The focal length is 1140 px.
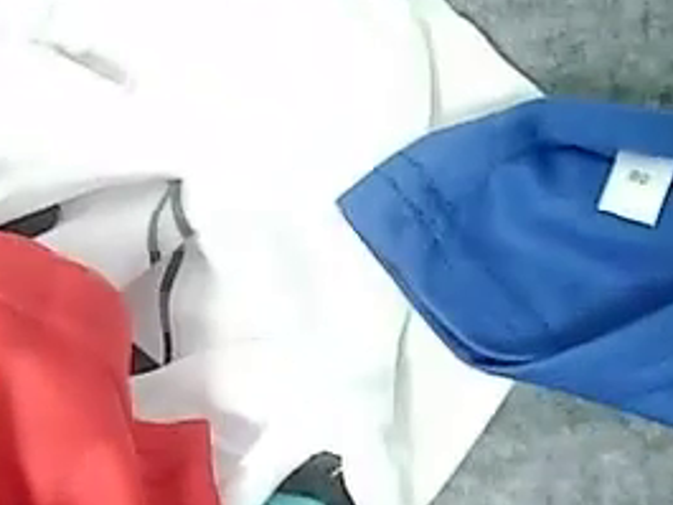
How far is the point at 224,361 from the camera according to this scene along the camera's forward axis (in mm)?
276

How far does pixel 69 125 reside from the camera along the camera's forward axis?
0.29m

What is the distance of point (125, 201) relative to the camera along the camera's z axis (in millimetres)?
286

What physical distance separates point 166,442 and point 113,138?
7.6 centimetres

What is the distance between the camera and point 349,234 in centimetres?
27.5

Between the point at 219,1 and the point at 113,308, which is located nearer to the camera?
the point at 113,308

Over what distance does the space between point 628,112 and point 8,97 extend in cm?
15.0

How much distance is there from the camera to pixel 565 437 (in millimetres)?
270

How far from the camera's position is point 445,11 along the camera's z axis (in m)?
0.29

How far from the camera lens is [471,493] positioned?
27.4cm

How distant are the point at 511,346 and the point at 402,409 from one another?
0.03 metres

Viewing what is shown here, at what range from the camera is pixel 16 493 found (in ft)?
0.75

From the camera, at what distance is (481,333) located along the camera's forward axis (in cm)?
26.2

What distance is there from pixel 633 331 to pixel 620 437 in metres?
0.03

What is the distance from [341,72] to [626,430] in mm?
109

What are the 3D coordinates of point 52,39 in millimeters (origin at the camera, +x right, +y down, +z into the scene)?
(-69, -52, 304)

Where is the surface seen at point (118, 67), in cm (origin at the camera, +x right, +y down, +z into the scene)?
(-5.2, -4.4, 29.7)

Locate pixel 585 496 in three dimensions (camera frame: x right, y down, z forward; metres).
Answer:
(0.059, 0.058, 0.268)

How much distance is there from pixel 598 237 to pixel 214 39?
0.339ft

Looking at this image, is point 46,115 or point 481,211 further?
point 46,115
